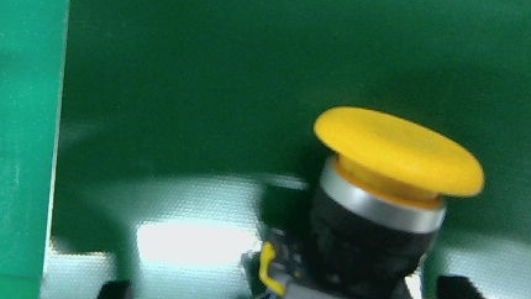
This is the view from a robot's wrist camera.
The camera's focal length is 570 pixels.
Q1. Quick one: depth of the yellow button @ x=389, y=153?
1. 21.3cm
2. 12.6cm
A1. 2

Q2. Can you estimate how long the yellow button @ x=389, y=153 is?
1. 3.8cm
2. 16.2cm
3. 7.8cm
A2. 1

